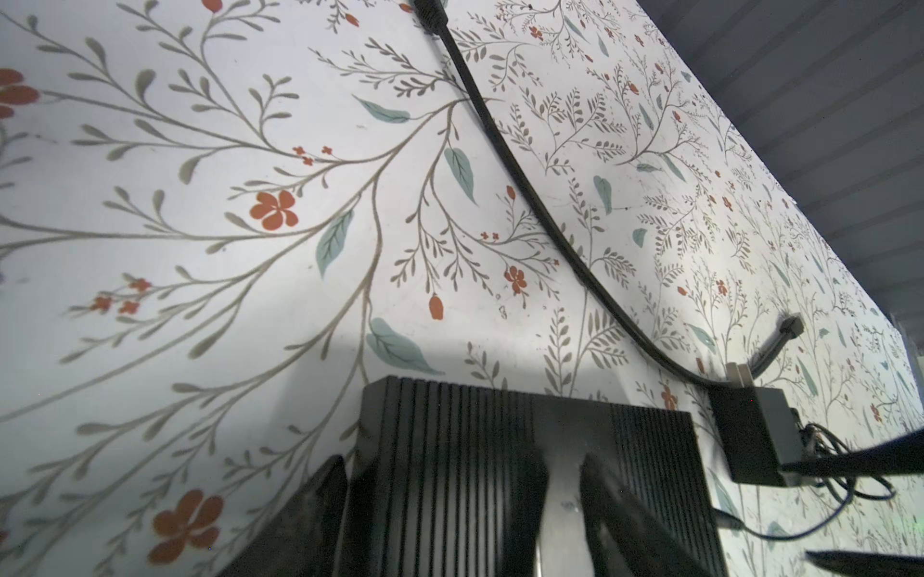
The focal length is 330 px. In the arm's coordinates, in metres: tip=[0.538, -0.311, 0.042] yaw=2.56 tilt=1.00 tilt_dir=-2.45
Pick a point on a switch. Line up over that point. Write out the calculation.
Switch: pixel (439, 439)
Spot straight below the gripper: (459, 475)
Error right in the image ≈ -0.009 m
Error up in the image ≈ 0.008 m
Image right, in the arm's axes = (cos(yaw), sin(yaw)) = (cos(2.56), sin(2.56)) = (-0.836, 0.549)
Image up, in the arm's axes = (-sin(yaw), cos(yaw)) = (-0.549, -0.836)
Move = error right · image right + error up · image up = -0.009 · (-0.836, 0.549) + 0.008 · (-0.549, -0.836) = (0.003, -0.012) m
Goal = tip + move = (0.538, -0.311) + (0.003, -0.012) = (0.541, -0.323) m
Distance to move = √(0.003² + (-0.012)²) = 0.012 m
Lined up before the move (within 0.02 m)? 0.012 < 0.02, so yes
